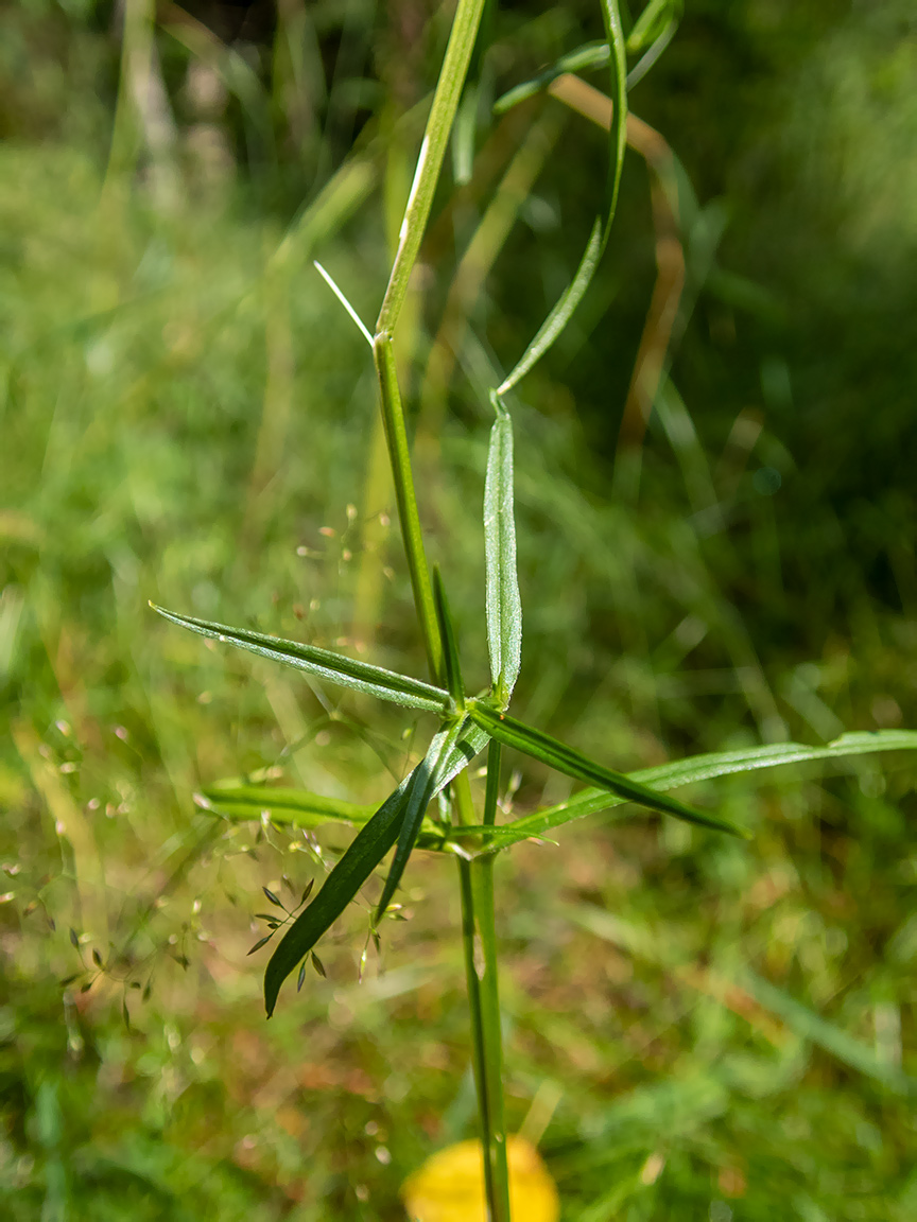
camera to the narrow lanceolate leaf at (501, 559) distance pls
A: 0.154 m B: 0.075 m
A: 0.154 m
How much is the width of the narrow lanceolate leaf at (501, 559)?
0.004 m
